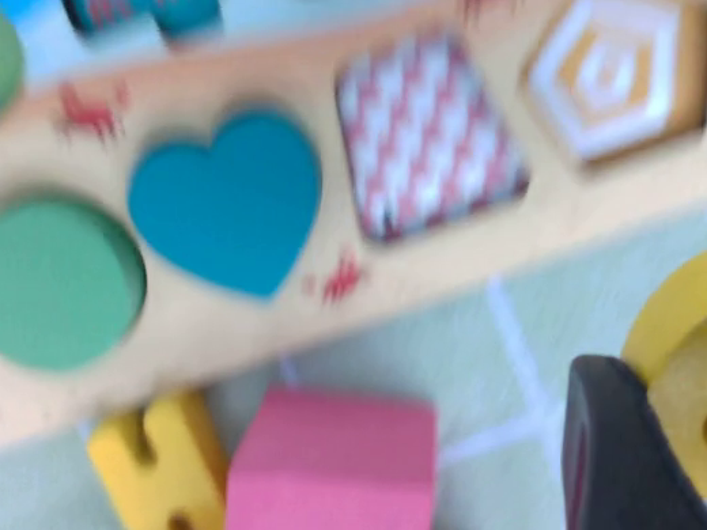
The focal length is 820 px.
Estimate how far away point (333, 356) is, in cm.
17.9
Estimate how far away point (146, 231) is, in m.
0.159
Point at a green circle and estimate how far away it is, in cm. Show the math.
Location: (48, 277)
Endpoints: (59, 195), (59, 371)
Apparent size = 371 − 195 = 176 px
Actual size ≈ 3.6 cm
Distance = focal length × actual size / apparent size = 820 × 3.6 / 176 = 16.8 cm
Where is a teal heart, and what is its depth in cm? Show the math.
Location: (227, 197)
Endpoints: (145, 155), (311, 224)
Apparent size = √((311 − 145)² + (224 − 155)²) = 180 px
Actual size ≈ 3.4 cm
Distance = focal length × actual size / apparent size = 820 × 3.4 / 180 = 15.5 cm
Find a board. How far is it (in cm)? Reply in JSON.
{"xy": [422, 287], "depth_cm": 16.7}
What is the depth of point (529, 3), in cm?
15.2
